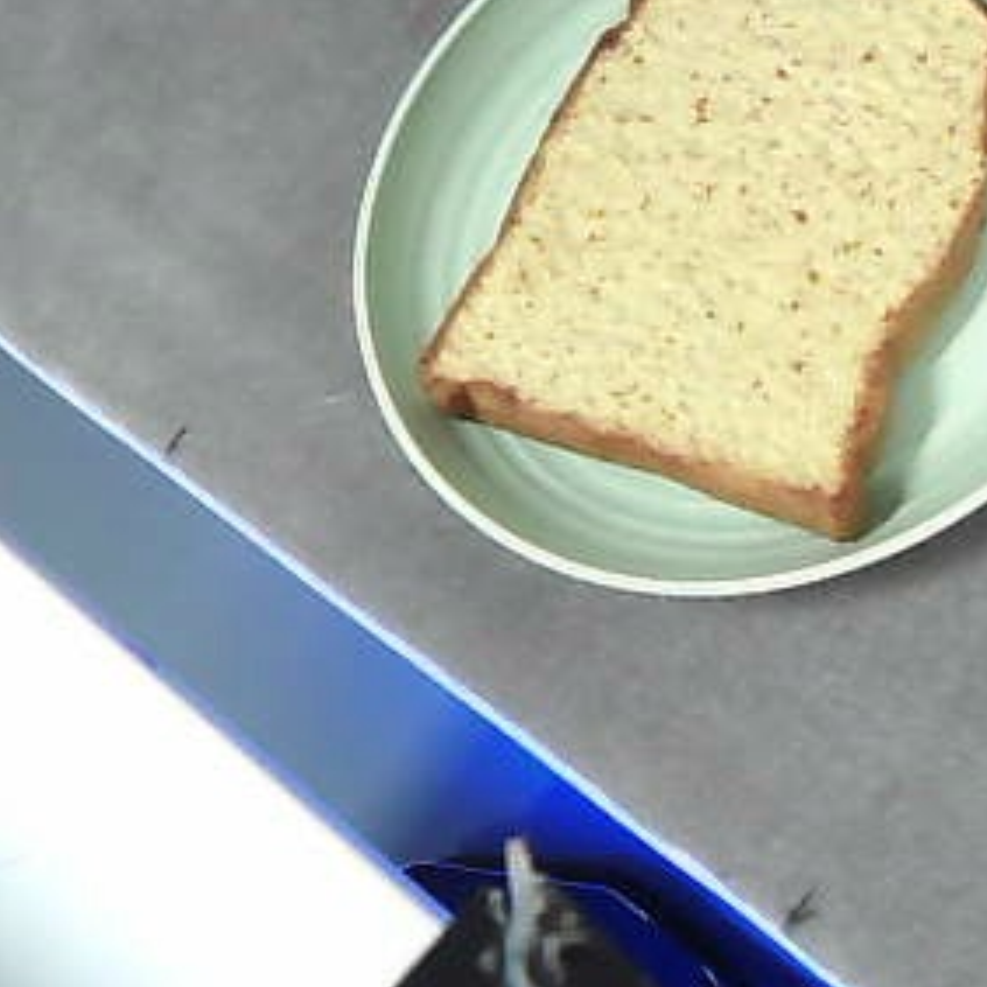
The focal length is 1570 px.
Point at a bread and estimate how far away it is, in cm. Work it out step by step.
Location: (754, 194)
Edges: (547, 134), (947, 294)
Apparent span = sqrt((947 - 547)**2 + (294 - 134)**2) = 431 px
Actual span ~ 10.8 cm
Depth = focal length * actual span / apparent span = 1570 * 10.8 / 431 = 39.3 cm
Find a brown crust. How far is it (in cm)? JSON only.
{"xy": [474, 400], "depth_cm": 38.3}
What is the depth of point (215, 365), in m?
0.445
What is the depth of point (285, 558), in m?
0.419
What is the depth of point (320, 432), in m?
0.428
